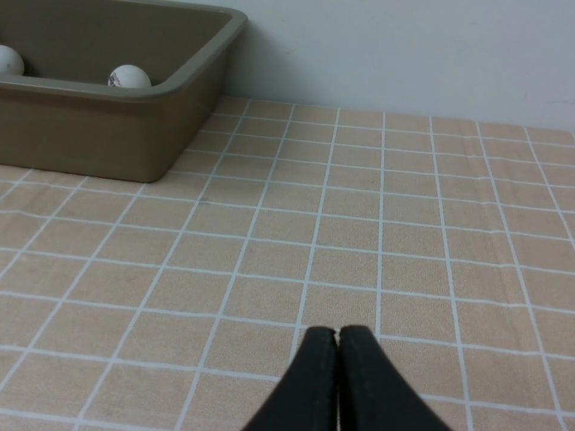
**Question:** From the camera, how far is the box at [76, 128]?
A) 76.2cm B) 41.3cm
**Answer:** B)

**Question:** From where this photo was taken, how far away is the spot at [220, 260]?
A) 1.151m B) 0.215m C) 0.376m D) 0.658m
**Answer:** C)

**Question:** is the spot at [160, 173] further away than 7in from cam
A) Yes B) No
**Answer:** A)

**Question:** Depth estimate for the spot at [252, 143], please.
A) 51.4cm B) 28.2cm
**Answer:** A)

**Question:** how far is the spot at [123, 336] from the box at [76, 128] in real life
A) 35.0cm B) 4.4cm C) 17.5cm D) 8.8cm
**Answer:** C)

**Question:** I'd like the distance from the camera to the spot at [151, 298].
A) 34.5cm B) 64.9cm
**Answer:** A)

